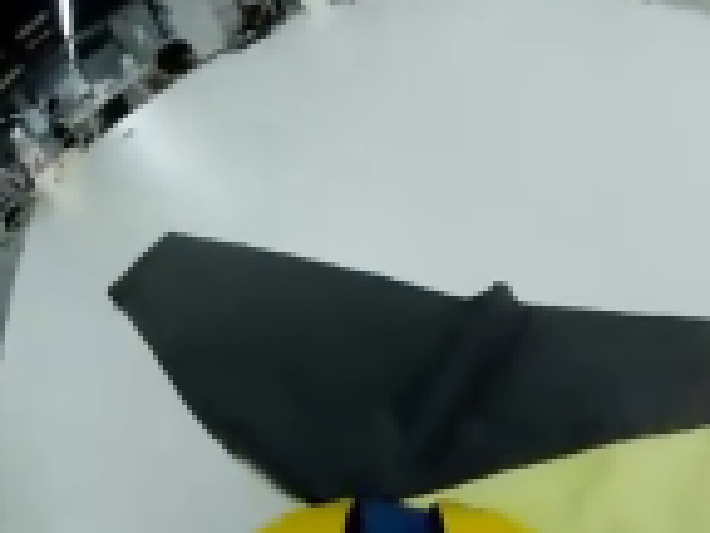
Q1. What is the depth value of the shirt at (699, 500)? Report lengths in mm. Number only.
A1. 93

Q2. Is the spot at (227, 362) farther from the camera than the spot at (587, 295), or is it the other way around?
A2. spot at (227, 362)

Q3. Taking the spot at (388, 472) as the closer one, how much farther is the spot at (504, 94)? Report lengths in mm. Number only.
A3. 198

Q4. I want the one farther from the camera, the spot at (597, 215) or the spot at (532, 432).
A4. spot at (597, 215)

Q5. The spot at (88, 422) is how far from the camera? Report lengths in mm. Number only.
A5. 245

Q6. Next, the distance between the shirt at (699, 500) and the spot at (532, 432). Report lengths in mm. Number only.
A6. 75

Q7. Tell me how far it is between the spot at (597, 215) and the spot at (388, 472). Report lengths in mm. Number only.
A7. 180

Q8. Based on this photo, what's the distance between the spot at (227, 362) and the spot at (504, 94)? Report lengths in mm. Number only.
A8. 322

